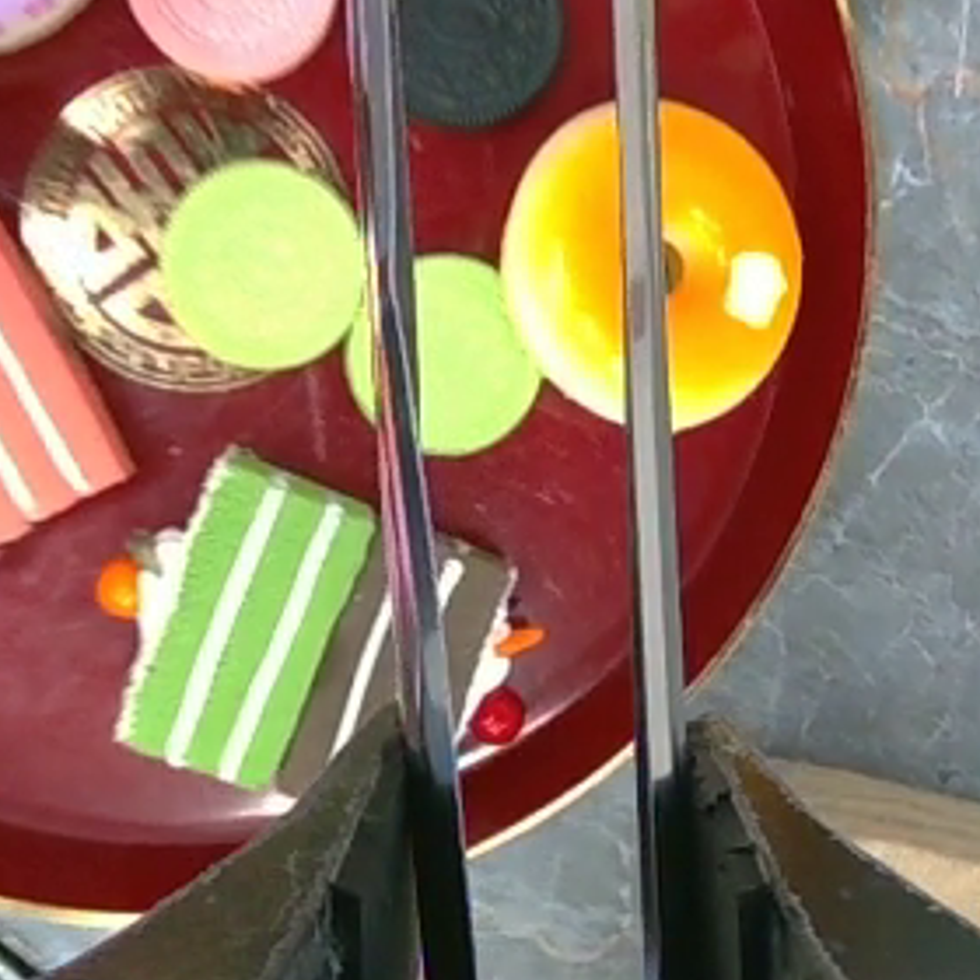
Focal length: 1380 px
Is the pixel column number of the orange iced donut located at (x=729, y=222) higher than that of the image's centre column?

yes

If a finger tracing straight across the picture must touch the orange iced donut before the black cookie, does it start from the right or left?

right

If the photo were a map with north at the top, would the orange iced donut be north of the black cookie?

no

